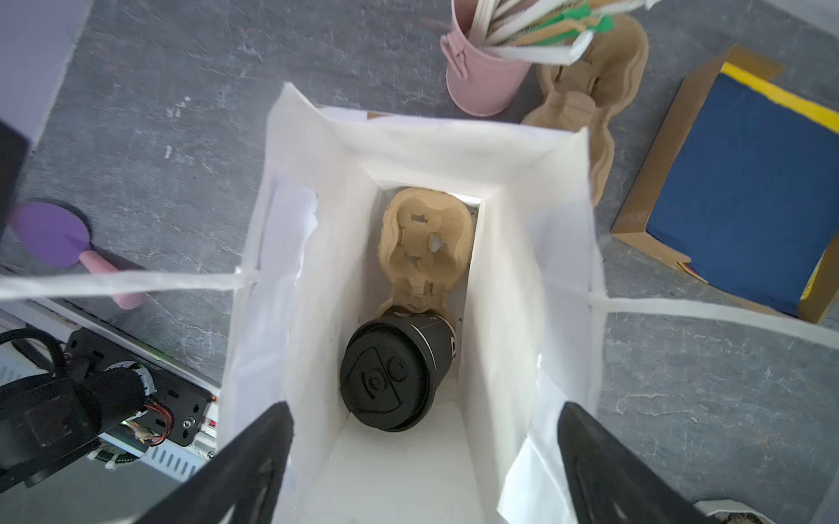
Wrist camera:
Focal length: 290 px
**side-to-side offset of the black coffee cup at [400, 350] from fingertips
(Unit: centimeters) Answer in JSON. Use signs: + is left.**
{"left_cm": 1.6}

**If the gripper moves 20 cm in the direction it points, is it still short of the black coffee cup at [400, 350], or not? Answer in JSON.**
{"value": false}

